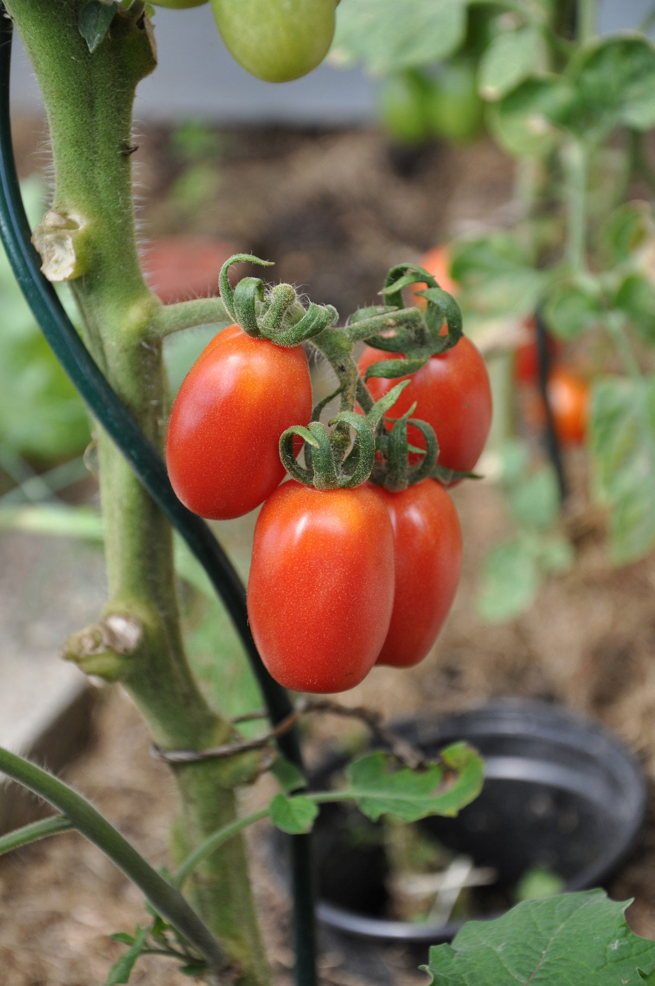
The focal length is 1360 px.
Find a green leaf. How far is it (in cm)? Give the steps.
Pixel: (415, 785)
Opposite edges: (346, 790), (481, 779)
Apparent size = √((481 − 346)² + (790 − 779)²) = 135 px
Real size ≈ 4.1 cm
Distance from the camera = focal length × real size / apparent size = 1360 × 4.1 / 135 = 41.3 cm
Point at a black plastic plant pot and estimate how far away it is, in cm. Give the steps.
Pixel: (504, 826)
Opposite edges: (321, 886), (637, 761)
Apparent size = √((637 − 321)² + (886 − 761)²) = 340 px
Real size ≈ 17.1 cm
Distance from the camera = focal length × real size / apparent size = 1360 × 17.1 / 340 = 68.4 cm
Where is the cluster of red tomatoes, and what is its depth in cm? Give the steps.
Pixel: (334, 536)
Opposite edges: (237, 325), (405, 666)
Apparent size = √((405 − 237)² + (666 − 325)²) = 380 px
Real size ≈ 9.5 cm
Distance from the camera = focal length × real size / apparent size = 1360 × 9.5 / 380 = 34.0 cm
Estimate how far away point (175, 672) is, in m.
0.401
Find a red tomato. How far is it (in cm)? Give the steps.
Pixel: (321, 585)
Opposite edges: (315, 691), (327, 492)
Apparent size = √((327 − 315)² + (691 − 492)²) = 199 px
Real size ≈ 5.0 cm
Distance from the camera = focal length × real size / apparent size = 1360 × 5.0 / 199 = 34.2 cm
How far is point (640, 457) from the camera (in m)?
0.681
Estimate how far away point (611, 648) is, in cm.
78.4
